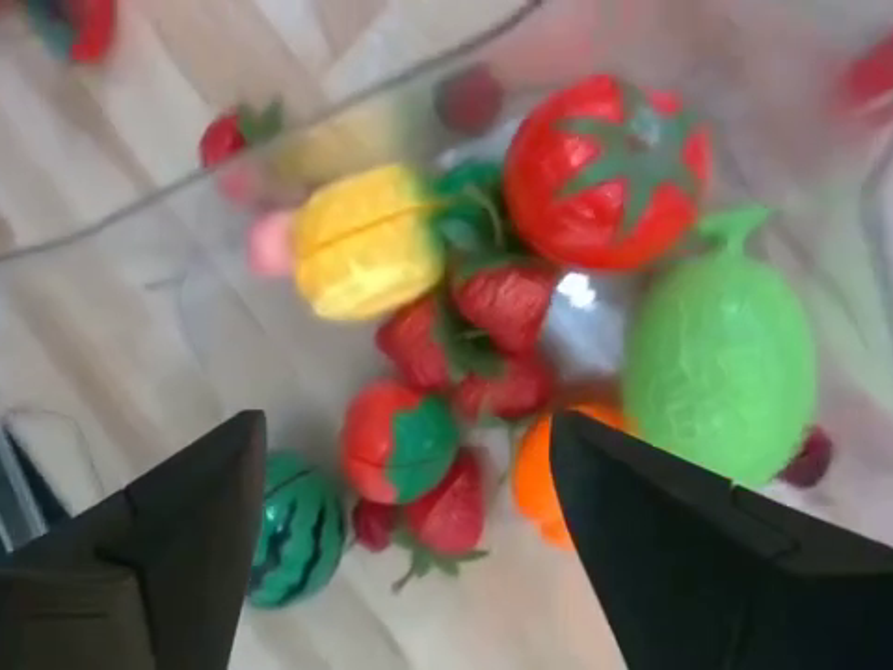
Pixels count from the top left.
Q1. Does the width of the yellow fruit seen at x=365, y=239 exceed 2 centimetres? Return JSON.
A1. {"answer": true}

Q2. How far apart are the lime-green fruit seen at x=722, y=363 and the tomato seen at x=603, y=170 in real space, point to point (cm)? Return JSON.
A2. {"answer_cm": 6.1}

